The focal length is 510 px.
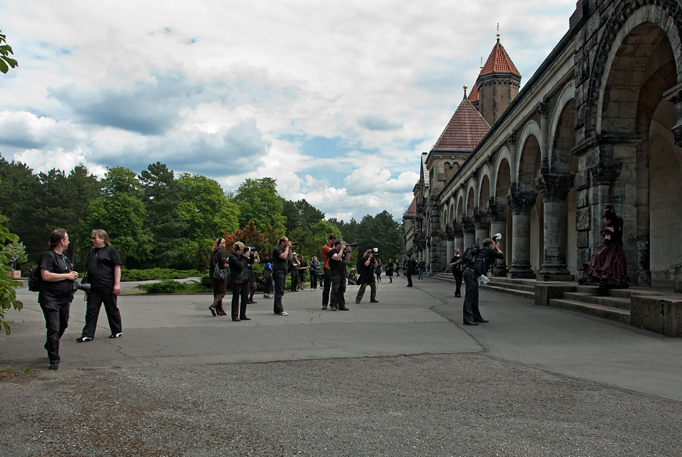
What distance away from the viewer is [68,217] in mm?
63875

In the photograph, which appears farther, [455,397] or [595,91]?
[595,91]

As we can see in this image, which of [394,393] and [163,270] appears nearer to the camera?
[394,393]

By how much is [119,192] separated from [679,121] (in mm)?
53582

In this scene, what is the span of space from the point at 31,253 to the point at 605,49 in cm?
6609

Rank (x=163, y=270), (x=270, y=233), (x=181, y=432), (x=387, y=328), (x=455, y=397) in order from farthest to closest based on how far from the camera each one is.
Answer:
(x=163, y=270) → (x=270, y=233) → (x=387, y=328) → (x=455, y=397) → (x=181, y=432)

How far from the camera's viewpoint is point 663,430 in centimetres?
342

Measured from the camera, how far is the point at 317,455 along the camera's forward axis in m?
3.08

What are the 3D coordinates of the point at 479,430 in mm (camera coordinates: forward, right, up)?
(3490, 937, -1365)

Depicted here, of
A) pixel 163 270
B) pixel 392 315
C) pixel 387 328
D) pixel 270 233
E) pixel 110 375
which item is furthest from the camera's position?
pixel 163 270

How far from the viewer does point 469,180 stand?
31453mm

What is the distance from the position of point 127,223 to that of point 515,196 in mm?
43453

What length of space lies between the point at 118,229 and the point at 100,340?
48.6 metres

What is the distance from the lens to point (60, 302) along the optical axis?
19.8 feet

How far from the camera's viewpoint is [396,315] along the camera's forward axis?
10.6 metres

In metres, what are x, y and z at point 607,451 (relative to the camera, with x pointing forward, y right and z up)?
(3.08, 1.60, -1.34)

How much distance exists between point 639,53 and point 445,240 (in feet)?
106

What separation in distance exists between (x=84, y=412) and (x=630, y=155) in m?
11.8

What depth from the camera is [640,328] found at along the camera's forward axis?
7.76 m

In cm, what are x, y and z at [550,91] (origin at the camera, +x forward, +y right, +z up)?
(1594, 650, 425)

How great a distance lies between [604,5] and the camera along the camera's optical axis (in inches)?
454

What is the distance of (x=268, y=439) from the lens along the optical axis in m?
3.34

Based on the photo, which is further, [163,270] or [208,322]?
[163,270]
